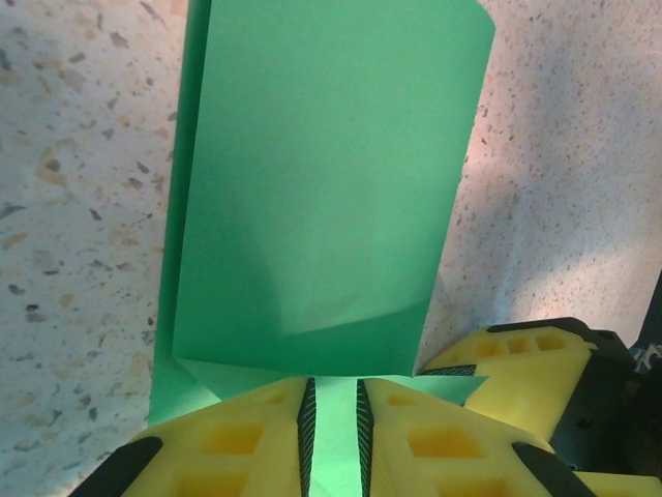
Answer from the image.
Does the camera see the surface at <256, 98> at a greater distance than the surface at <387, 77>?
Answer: nope
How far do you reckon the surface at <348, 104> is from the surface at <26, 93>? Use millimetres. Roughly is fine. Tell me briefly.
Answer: Somewhere around 68 mm.
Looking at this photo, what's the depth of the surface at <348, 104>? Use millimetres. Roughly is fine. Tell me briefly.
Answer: Looks like 104 mm.
